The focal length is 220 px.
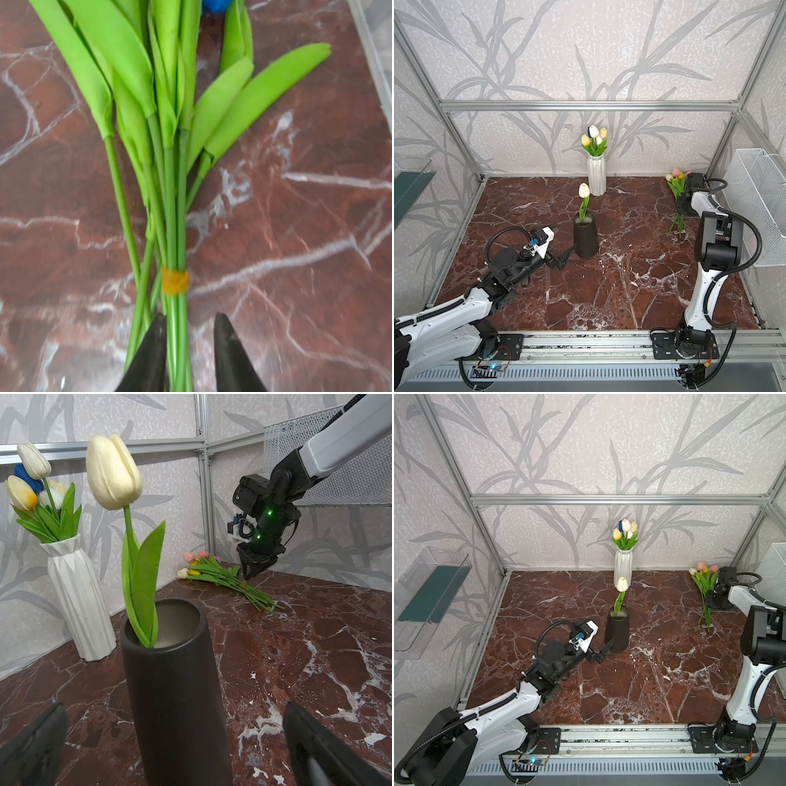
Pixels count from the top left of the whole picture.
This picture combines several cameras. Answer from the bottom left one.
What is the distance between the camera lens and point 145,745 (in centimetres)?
18.3

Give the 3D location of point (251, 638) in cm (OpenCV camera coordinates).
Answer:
(11.4, 9.5, 47.3)

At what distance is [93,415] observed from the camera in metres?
0.503

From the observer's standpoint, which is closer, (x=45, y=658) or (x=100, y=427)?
(x=45, y=658)

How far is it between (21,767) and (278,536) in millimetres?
510

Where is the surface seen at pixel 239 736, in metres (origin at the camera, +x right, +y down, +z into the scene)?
(0.058, 0.187, 0.307)

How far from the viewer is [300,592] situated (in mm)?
611

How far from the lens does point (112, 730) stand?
0.324 metres

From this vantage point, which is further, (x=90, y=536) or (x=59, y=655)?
(x=90, y=536)

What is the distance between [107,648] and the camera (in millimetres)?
457

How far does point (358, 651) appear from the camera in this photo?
0.422 metres

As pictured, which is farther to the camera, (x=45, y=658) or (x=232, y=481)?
(x=232, y=481)

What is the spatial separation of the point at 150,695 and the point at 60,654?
43.1 centimetres

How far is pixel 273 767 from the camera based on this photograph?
27.5cm

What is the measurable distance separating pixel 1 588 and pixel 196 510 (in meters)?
0.646

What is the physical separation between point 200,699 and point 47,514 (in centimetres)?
35.4

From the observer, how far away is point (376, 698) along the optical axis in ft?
1.127
